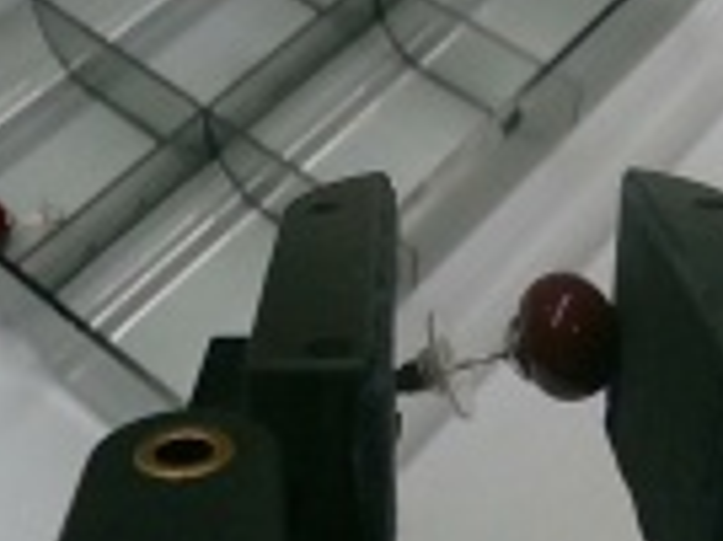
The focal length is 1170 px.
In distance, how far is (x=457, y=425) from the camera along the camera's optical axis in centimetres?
24.6

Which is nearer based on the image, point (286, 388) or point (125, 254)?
point (286, 388)

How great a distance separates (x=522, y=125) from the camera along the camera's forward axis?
255 millimetres

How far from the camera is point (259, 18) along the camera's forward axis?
31.4 cm

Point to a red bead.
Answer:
(565, 334)

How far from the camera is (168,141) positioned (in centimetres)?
27.9

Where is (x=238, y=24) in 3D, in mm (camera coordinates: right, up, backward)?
(-32, 65, -314)

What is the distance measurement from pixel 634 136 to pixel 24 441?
0.530ft

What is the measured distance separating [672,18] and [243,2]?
113 mm

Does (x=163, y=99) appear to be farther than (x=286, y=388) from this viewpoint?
Yes

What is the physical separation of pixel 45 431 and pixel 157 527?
189 millimetres

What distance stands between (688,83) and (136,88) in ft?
0.46

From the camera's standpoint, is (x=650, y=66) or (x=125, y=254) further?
(x=650, y=66)

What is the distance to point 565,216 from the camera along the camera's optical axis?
277mm

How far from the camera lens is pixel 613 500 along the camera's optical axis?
0.23 metres

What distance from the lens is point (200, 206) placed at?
0.28 meters

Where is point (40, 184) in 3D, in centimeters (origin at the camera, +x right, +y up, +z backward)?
(-7.7, 2.0, -28.6)

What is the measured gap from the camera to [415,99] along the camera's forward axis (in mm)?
297
